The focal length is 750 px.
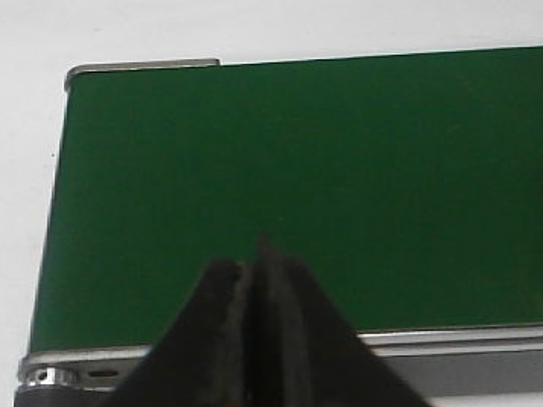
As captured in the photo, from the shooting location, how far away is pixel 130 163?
0.344 metres

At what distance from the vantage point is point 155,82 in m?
0.371

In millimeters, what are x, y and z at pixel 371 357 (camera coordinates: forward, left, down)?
(84, -11, 17)

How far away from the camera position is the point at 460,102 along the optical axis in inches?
14.23

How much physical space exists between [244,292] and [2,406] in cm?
28.9

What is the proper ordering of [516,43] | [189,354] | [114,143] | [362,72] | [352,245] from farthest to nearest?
[516,43] > [362,72] > [114,143] > [352,245] > [189,354]

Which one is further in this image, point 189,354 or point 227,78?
point 227,78

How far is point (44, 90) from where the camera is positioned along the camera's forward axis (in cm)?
45.8

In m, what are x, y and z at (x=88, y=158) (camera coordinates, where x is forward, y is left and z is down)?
(0.345, 0.085, -0.021)

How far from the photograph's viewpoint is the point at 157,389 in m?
0.076

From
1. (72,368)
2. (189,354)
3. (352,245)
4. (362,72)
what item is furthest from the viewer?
(362,72)

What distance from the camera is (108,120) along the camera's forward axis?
1.175 ft

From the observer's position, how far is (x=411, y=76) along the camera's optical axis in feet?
1.217

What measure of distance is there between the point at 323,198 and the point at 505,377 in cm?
11.8

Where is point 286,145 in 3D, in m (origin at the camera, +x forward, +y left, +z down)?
(0.348, -0.007, -0.027)

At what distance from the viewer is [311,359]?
8.2cm

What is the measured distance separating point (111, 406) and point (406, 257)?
25.2 centimetres

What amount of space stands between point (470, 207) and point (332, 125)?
74 mm

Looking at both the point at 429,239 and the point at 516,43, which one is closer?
the point at 429,239

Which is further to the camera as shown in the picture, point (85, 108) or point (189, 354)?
point (85, 108)

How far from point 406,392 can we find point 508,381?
0.300 m

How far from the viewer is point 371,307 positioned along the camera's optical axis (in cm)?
30.2

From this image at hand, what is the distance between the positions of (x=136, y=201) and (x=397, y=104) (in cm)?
13.3
